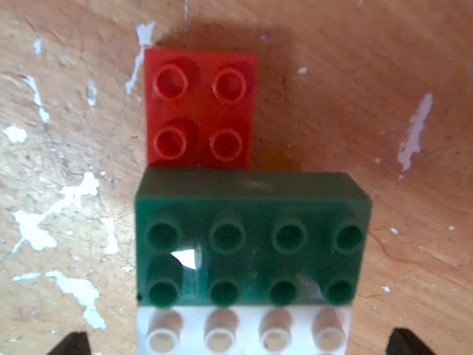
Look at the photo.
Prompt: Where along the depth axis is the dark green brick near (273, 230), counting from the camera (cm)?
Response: about 9.1 cm

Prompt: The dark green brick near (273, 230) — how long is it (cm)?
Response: about 6.1 cm

